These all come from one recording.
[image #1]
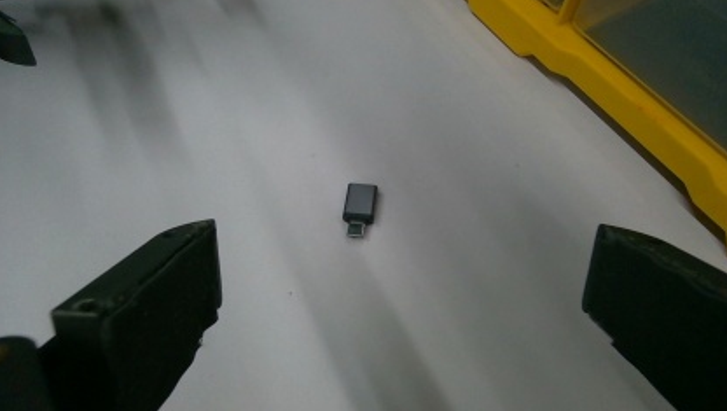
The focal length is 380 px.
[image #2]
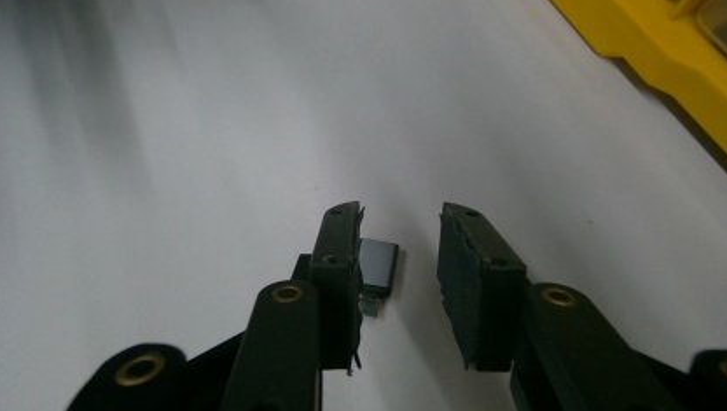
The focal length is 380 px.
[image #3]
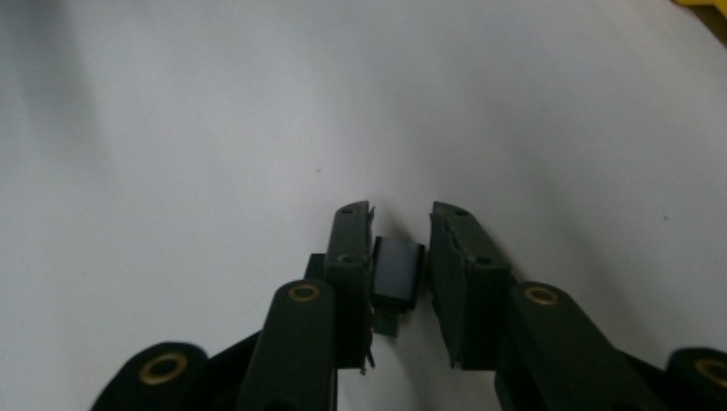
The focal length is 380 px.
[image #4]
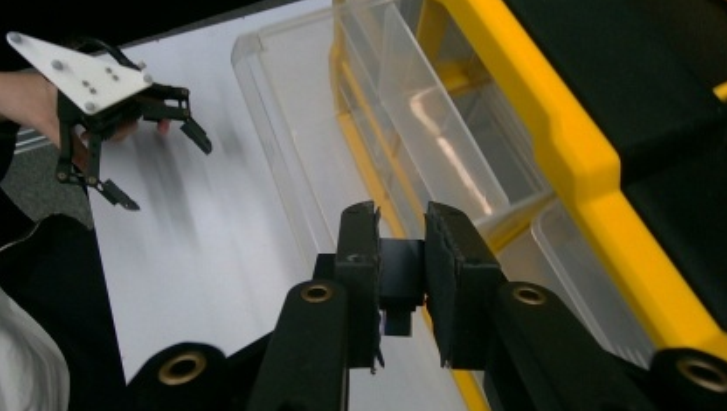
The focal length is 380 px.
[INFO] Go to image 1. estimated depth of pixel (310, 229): 18.5 cm
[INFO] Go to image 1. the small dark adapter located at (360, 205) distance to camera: 18.0 cm
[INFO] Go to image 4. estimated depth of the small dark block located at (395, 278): 10.4 cm
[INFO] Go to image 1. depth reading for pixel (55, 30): 26.8 cm
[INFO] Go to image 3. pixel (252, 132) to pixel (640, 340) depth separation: 2.6 cm
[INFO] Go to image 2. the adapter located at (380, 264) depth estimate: 13.5 cm
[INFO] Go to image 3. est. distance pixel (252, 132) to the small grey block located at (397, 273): 7.2 cm
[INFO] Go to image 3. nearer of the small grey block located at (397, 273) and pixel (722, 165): the small grey block located at (397, 273)
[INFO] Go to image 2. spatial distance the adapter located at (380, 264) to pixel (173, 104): 12.4 cm
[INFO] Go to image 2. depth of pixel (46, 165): 17.0 cm
